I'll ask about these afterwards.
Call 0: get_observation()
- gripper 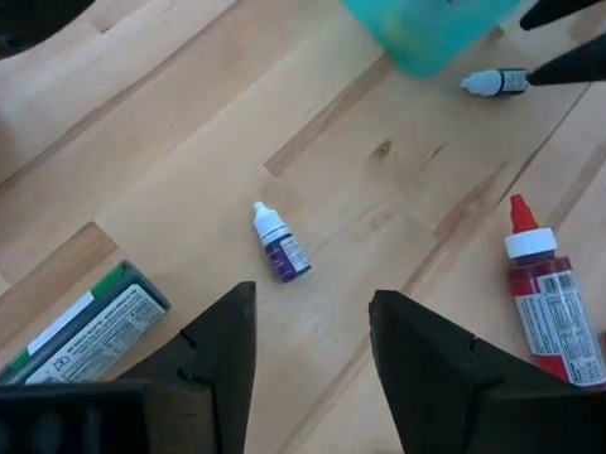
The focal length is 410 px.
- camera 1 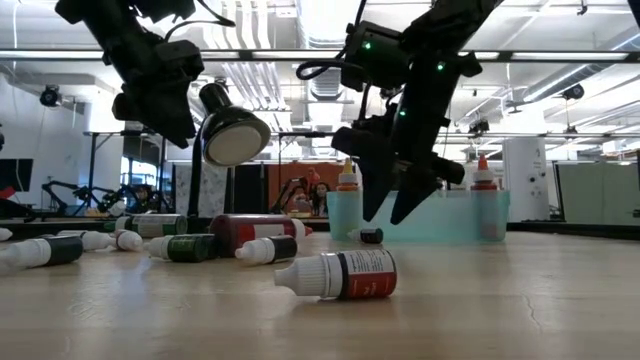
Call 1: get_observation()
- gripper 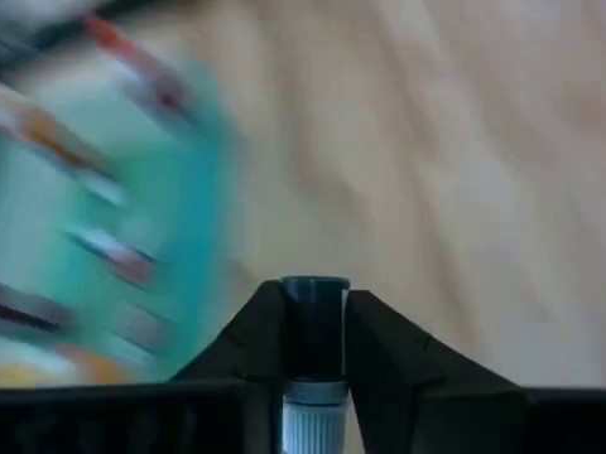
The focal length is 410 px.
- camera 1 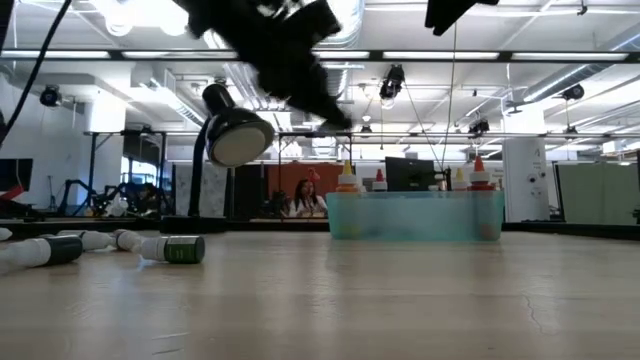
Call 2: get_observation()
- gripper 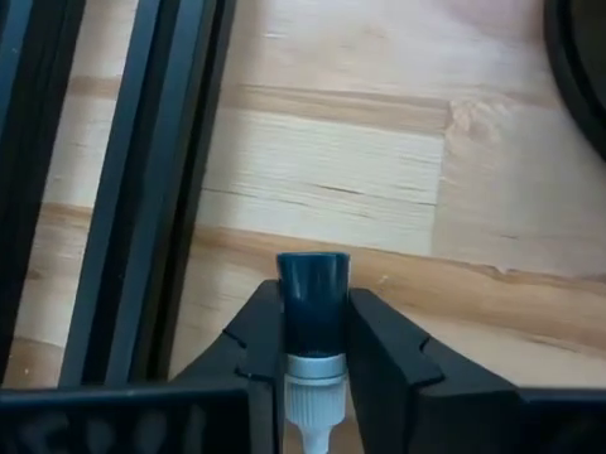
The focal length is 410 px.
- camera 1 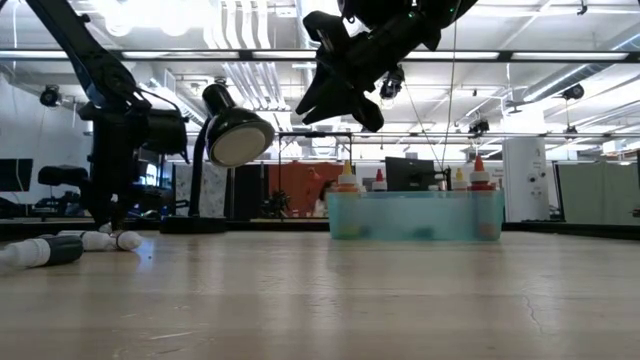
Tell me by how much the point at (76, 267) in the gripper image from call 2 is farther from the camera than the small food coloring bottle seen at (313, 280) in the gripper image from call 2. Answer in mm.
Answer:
32 mm
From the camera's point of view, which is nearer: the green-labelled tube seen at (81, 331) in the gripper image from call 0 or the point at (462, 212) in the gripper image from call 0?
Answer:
the green-labelled tube seen at (81, 331) in the gripper image from call 0
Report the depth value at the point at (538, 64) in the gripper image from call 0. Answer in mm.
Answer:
325 mm
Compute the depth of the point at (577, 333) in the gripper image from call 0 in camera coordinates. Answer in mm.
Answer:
238 mm
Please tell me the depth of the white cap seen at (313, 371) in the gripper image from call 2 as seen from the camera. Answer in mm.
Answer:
91 mm
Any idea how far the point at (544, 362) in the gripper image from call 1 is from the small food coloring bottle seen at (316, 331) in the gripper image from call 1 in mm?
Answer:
165 mm
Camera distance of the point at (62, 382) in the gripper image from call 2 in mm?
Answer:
105 mm
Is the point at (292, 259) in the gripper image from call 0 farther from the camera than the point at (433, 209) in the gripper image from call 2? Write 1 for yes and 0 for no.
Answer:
1
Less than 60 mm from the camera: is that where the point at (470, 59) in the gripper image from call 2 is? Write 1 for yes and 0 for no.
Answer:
0
